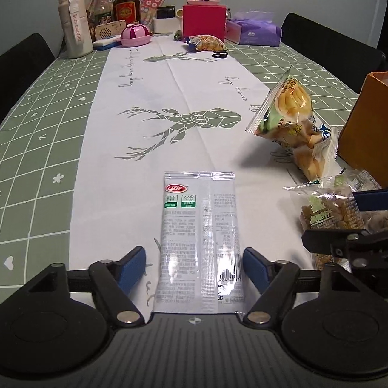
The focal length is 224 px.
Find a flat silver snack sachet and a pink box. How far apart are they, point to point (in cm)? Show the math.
Flat silver snack sachet: at (199, 233), depth ≈ 16.0 cm
Pink box: at (204, 18), depth ≈ 44.4 cm
Gap across the image ≈ 50.4 cm
Depth gap = 44.4 - 16.0 = 28.4 cm
Total distance = √(gap across the image² + depth gap²) = √(50.4² + 28.4²) = 57.9 cm
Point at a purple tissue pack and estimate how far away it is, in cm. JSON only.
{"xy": [253, 29], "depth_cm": 47.7}
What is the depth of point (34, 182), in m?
0.20
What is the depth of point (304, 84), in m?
0.36
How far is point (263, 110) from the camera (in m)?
0.19
